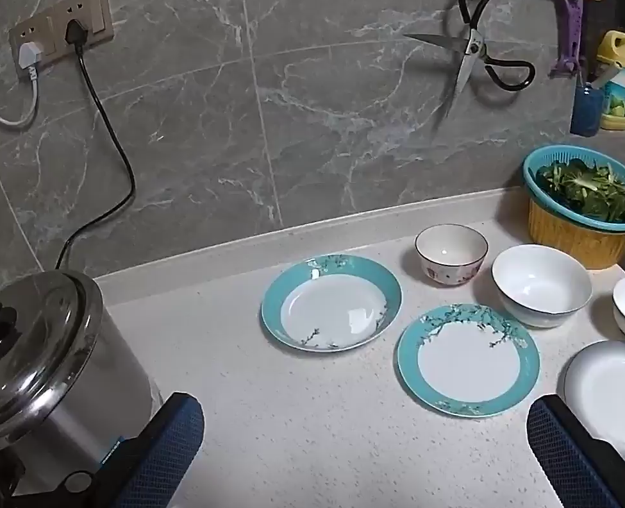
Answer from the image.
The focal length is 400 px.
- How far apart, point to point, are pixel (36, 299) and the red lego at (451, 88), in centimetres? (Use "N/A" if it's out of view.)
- N/A
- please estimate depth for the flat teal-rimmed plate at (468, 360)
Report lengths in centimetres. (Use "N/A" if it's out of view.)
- 48.0 centimeters
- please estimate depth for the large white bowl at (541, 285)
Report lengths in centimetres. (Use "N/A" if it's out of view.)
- 56.7 centimeters
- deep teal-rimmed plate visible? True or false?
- true
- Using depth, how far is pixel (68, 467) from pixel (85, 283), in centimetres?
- 18.5 centimeters
